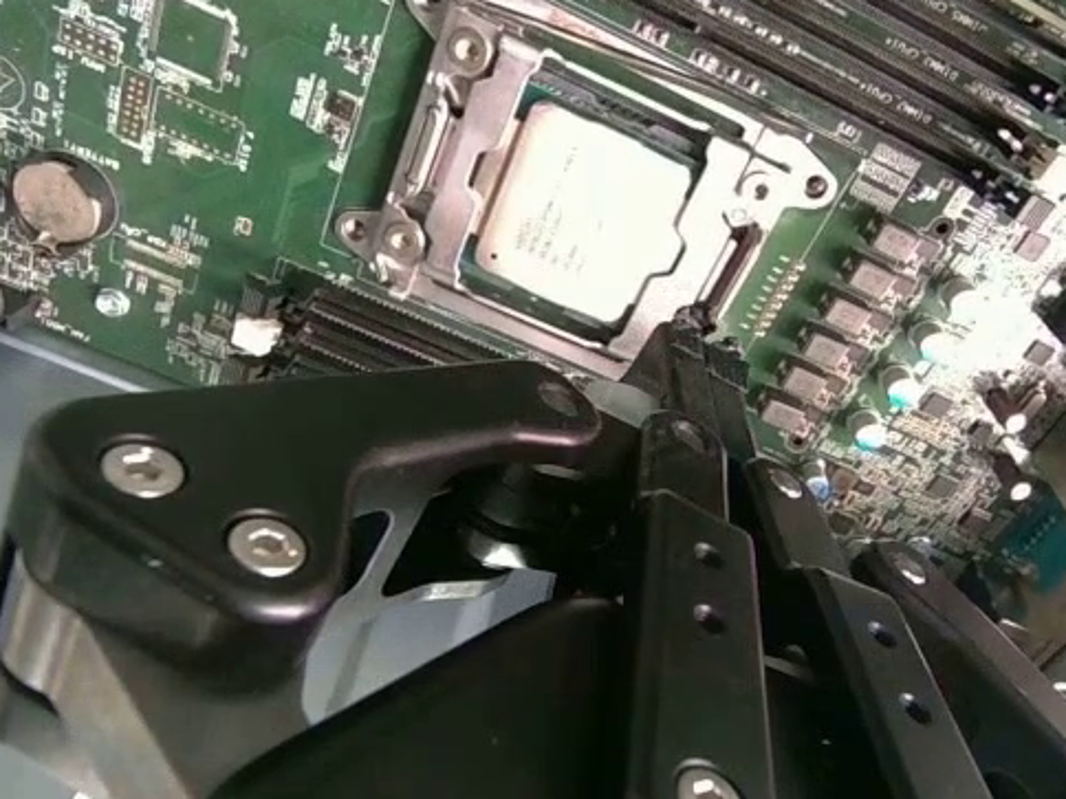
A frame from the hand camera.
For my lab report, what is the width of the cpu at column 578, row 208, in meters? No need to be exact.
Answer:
0.04 meters
